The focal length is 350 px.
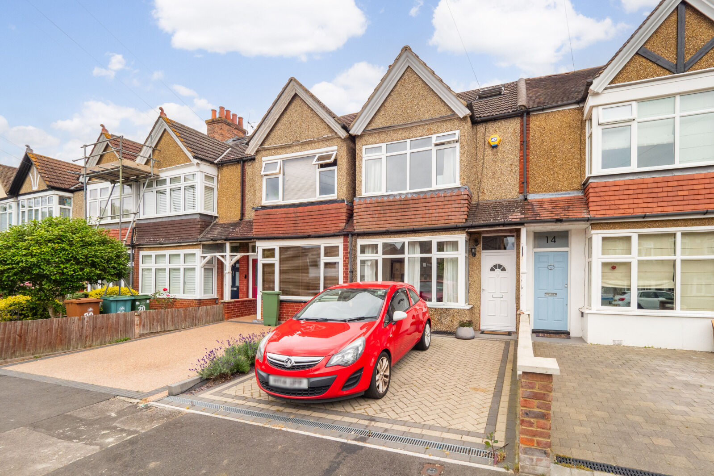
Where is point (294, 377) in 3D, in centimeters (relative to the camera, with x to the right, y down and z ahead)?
(-77, 173, 437)

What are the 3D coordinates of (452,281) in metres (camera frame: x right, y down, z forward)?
(2.50, 1.16, 9.27)

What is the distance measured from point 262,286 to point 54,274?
553cm

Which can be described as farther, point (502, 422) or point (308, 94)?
point (308, 94)

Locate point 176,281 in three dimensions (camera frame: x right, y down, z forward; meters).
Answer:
(-7.02, 1.70, 13.73)

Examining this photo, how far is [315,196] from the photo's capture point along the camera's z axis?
11.1 metres

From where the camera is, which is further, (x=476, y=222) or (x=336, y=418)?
(x=476, y=222)

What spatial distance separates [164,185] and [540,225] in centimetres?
1359

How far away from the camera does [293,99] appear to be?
11672mm

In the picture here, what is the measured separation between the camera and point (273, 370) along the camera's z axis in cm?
451

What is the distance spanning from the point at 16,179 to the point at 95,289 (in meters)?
10.8

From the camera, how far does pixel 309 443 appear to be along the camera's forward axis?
3801mm

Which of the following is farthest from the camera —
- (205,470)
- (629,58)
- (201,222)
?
(201,222)

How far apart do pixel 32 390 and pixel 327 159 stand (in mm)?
8295

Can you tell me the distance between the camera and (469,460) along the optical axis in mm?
3430

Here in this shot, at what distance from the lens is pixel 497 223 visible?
8.48m

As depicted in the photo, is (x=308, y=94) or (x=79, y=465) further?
(x=308, y=94)

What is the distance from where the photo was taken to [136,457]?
142 inches

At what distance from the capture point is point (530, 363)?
3.29 meters

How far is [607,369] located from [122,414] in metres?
7.44

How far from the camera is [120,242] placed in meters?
11.8

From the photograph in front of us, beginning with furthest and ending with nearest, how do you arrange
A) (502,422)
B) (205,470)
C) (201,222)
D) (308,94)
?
(201,222) > (308,94) > (502,422) > (205,470)

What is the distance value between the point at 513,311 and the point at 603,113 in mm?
5008
